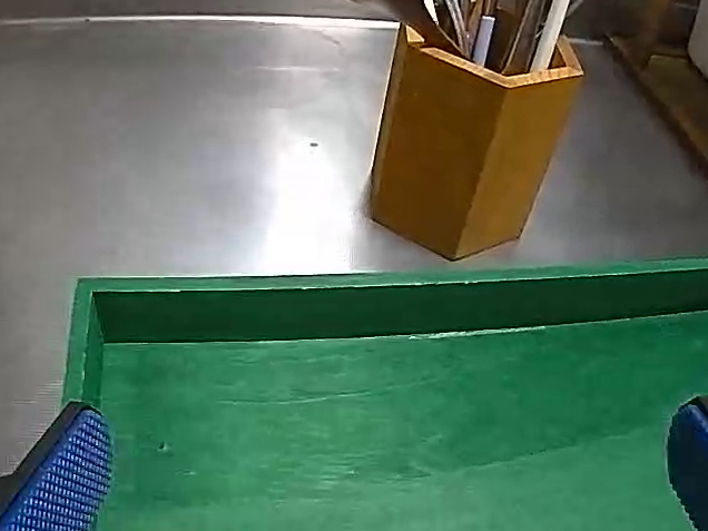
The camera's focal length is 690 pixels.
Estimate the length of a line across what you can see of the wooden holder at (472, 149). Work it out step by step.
Actual size: about 8.3 cm
Edges: (380, 124), (553, 158)
Size in pixels = sqrt((553 - 380)^2 + (158 - 124)^2) = 176 px
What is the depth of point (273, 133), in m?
0.388
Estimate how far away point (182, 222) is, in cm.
32.3
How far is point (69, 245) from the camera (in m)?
0.297
